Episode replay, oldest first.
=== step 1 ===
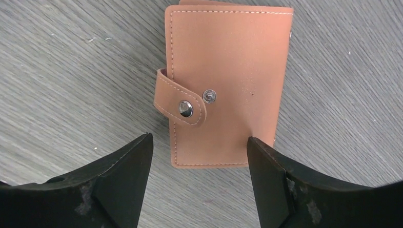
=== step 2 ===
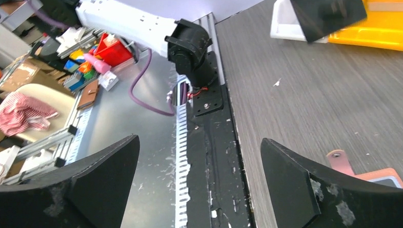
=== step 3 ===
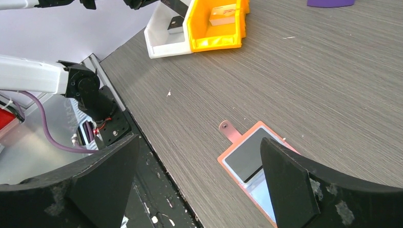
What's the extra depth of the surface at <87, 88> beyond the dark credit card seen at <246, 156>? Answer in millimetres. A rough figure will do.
91 millimetres
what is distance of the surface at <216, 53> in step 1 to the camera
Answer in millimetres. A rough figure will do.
131 millimetres
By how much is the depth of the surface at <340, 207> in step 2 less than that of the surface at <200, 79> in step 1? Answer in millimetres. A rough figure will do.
71 millimetres
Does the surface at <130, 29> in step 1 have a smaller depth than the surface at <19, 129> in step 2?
Yep
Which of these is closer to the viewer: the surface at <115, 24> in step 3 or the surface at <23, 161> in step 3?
The surface at <23, 161> in step 3
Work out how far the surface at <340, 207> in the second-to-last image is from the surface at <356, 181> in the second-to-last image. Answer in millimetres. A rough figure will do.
19 millimetres
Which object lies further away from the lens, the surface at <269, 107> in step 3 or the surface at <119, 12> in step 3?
The surface at <119, 12> in step 3
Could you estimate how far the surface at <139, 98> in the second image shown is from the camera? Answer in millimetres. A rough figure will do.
643 millimetres
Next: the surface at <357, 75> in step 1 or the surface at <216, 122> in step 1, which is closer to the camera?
The surface at <216, 122> in step 1
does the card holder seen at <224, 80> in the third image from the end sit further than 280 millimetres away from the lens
Nope
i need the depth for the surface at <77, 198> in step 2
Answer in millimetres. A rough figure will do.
78 millimetres
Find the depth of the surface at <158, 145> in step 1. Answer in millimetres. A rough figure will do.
164 millimetres
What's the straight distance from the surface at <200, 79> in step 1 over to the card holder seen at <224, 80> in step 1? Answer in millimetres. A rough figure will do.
15 millimetres
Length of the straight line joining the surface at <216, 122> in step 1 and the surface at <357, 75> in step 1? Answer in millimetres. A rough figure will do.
125 millimetres
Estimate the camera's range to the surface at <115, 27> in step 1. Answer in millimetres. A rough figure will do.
134 millimetres
